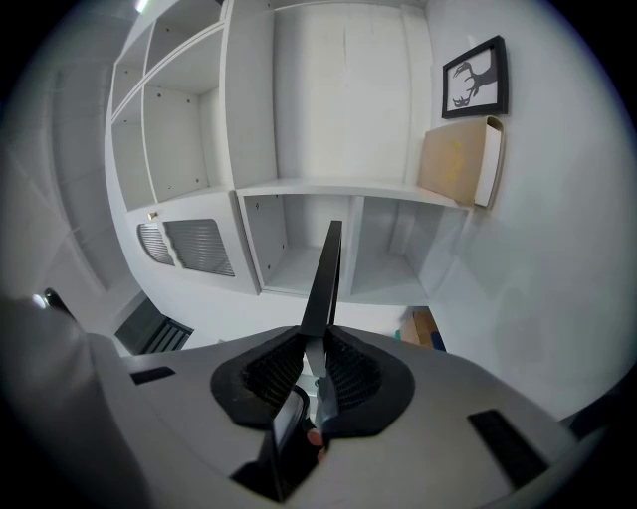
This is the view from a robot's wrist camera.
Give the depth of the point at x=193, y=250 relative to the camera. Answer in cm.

Maybe 38.7 cm.

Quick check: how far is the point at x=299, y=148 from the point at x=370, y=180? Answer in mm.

Just about 259 mm.

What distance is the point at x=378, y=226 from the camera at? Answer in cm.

Maybe 53.3 cm.

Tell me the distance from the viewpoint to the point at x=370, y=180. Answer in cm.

The point at x=370, y=180 sits about 42.9 cm away.

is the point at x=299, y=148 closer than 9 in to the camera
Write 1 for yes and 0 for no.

0

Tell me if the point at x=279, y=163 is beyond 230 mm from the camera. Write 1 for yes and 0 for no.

1

